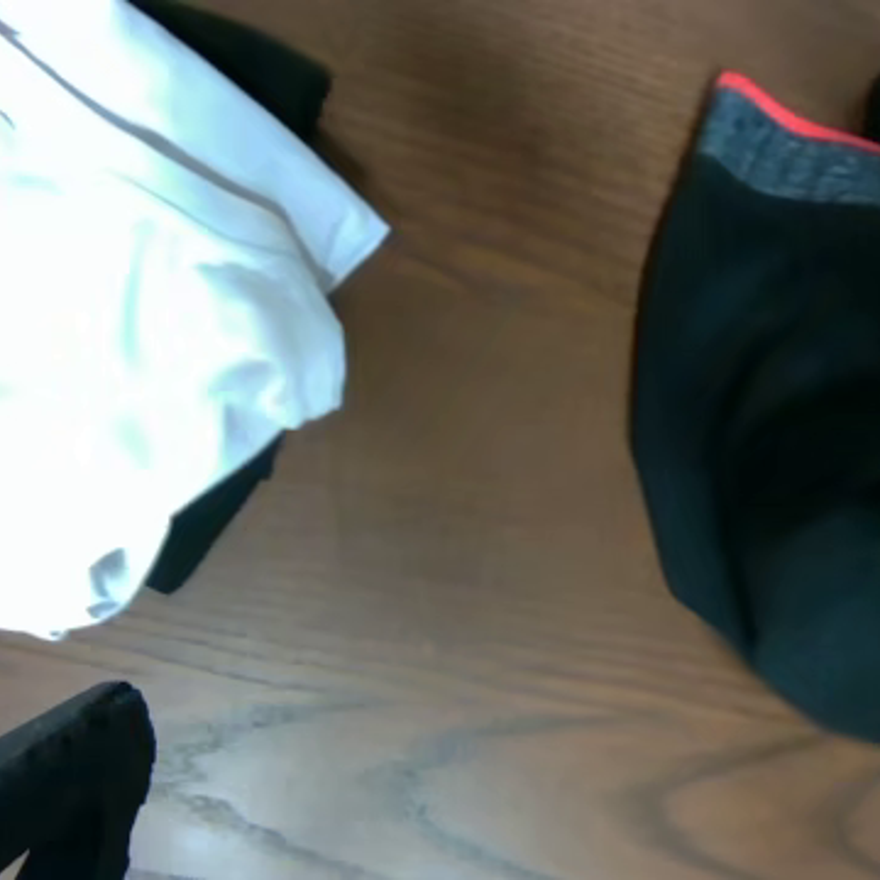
how do i move the hand so it points straight at the white garment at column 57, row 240, left/right and up/down
Measure in centimetres.
=> I'd say 14.6 centimeters to the left and 2.0 centimeters up.
